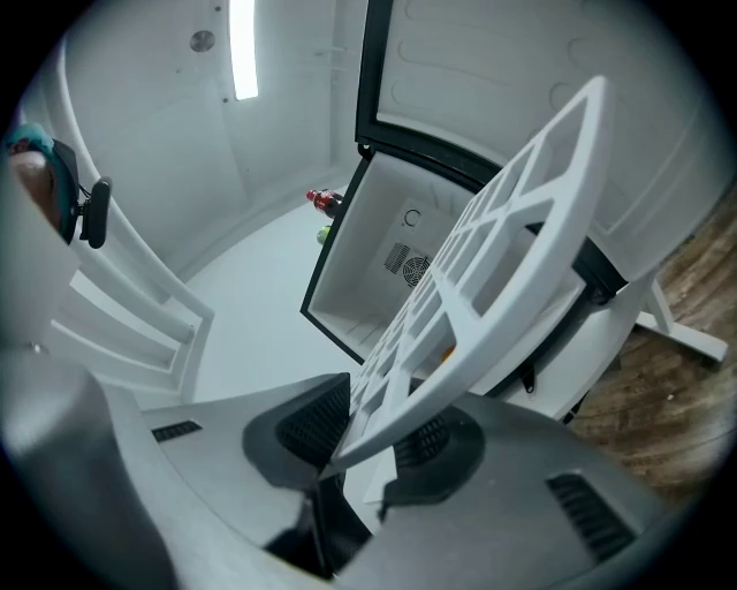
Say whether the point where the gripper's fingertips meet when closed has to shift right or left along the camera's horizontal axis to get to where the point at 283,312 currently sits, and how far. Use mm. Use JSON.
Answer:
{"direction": "left", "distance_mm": 525}

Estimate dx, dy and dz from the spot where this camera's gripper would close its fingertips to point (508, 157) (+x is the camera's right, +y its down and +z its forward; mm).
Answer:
(161, -204, 25)

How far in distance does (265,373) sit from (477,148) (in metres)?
1.137

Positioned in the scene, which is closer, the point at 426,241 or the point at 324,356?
the point at 426,241

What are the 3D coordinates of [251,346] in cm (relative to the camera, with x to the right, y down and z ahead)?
(-69.1, 30.9, 88.5)

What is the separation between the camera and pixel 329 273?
0.384 metres

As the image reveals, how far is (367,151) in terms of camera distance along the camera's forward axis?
0.261m

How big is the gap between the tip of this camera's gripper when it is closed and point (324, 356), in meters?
0.874

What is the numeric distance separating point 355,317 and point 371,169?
0.349 meters

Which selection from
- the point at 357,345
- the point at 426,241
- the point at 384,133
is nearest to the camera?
the point at 384,133

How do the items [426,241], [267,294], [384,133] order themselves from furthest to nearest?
1. [267,294]
2. [426,241]
3. [384,133]

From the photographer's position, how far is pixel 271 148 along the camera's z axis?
5.020ft

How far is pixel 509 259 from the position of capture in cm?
34.6

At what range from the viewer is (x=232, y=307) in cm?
100.6

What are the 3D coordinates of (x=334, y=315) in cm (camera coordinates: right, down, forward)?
(-8.9, 5.5, 43.6)

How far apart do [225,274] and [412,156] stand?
1533mm

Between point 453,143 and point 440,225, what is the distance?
0.280 metres

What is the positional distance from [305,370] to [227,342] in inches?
21.58

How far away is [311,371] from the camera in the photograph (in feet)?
2.787

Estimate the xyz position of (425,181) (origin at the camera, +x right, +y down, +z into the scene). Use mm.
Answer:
(95, -191, 259)

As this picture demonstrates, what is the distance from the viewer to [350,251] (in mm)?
402

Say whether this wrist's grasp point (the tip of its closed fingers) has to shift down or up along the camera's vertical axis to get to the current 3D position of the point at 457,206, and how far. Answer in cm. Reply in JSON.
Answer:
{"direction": "up", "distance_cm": 22.0}

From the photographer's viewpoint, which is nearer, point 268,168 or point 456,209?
point 456,209

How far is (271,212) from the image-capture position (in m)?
1.646

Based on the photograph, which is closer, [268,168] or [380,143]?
[380,143]

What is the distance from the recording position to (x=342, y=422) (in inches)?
3.94

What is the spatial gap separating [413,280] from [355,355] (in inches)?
10.09
